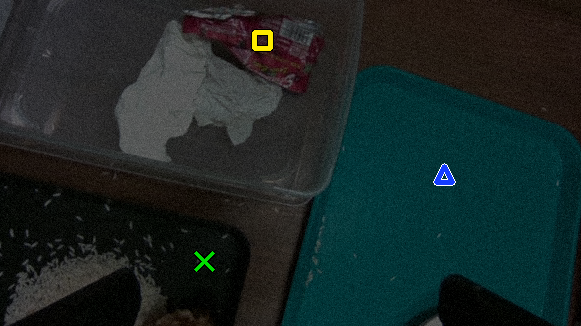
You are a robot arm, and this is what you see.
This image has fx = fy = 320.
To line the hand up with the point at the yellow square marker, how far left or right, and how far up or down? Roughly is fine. Left: 28 mm, up: 55 mm
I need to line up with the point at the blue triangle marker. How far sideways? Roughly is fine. Right: 176 mm
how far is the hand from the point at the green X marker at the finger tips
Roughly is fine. 232 mm
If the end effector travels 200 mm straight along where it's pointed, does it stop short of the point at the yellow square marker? Yep
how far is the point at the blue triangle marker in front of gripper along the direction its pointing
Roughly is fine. 249 mm
